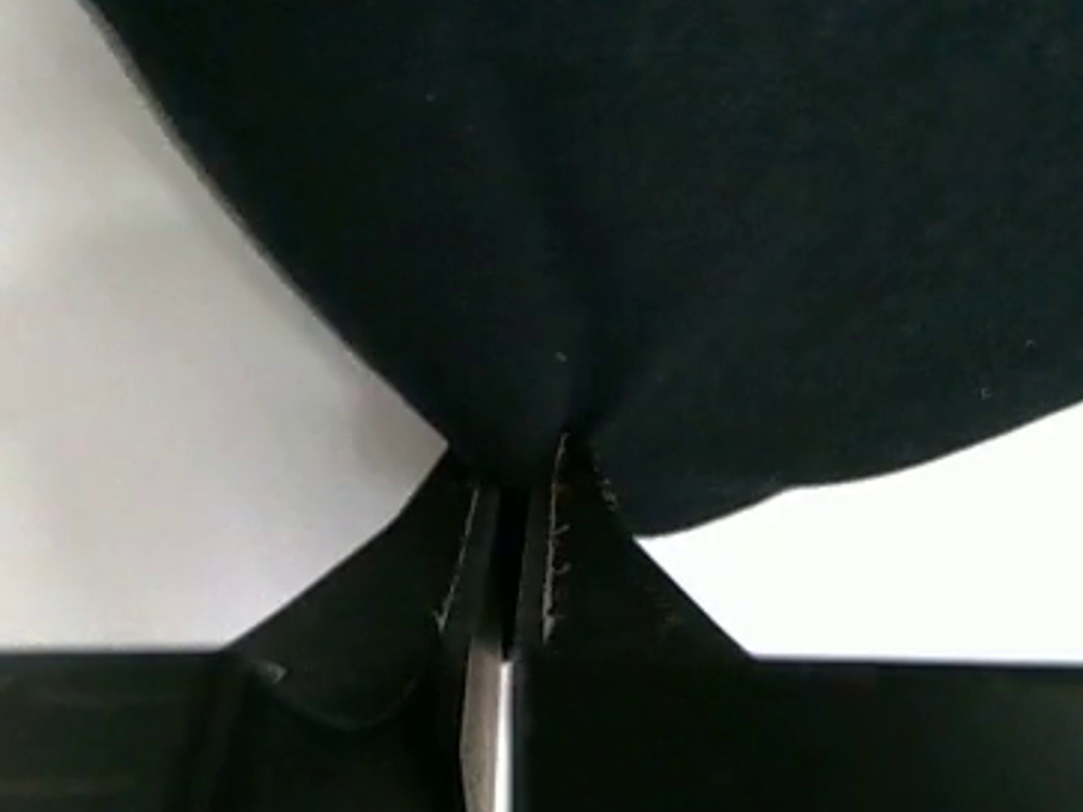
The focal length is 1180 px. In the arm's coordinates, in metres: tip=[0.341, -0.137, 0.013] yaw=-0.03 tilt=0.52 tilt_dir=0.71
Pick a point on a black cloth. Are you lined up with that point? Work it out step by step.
Black cloth: at (780, 46)
Going straight down, the gripper lands at: (526, 459)
Gap right in the picture ≈ 0.033 m
Gap up in the picture ≈ 0.050 m
Picture right, in the arm's axes = (cos(yaw), sin(yaw)) = (cos(-0.03), sin(-0.03)) = (1.000, -0.030)
Picture up, in the arm's axes = (-sin(yaw), cos(yaw)) = (0.030, 1.000)
Move = gap right × picture right + gap up × picture up = 0.033 × (1.000, -0.030) + 0.050 × (0.030, 1.000) = (0.035, 0.049) m
Goal = tip + move = (0.341, -0.137) + (0.035, 0.049) = (0.376, -0.088) m
Length of the move = √(0.035² + 0.049²) = 0.060 m
Lined up (within 0.02 m)? 0.060 ≥ 0.02, so no
